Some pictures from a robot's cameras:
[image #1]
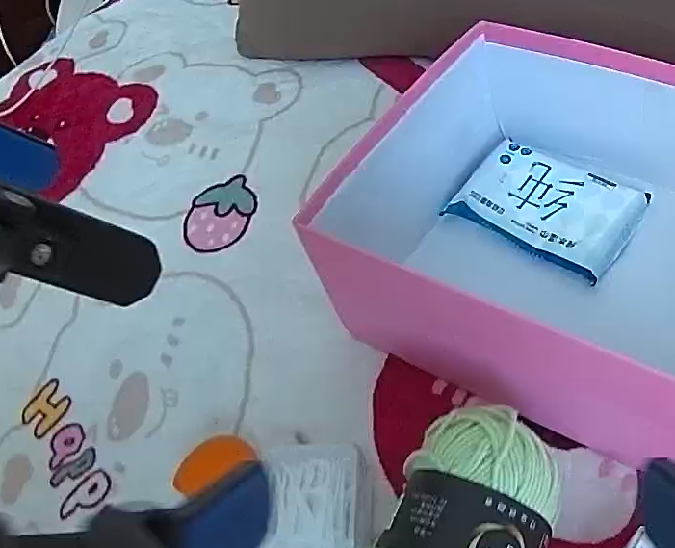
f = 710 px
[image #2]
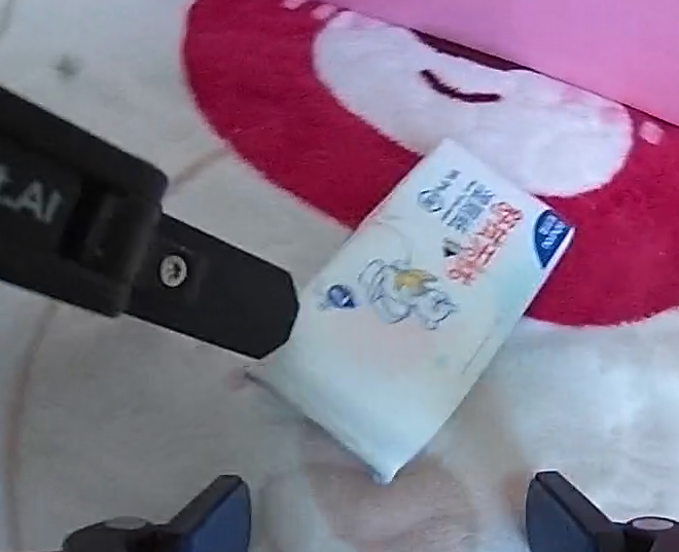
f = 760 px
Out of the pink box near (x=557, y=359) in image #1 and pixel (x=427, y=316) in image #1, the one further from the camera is pixel (x=427, y=316) in image #1.
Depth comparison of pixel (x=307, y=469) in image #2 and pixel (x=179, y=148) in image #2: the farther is pixel (x=179, y=148) in image #2.
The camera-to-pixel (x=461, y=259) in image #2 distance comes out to 6.9 inches.
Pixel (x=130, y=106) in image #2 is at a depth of 9.8 inches.
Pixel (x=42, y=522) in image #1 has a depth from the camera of 16.5 inches.
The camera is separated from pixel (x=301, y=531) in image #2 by 6.3 inches.
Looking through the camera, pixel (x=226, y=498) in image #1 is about 4.6 inches away.
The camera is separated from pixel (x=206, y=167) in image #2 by 9.0 inches.
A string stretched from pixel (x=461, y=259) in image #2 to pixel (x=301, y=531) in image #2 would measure 2.8 inches.
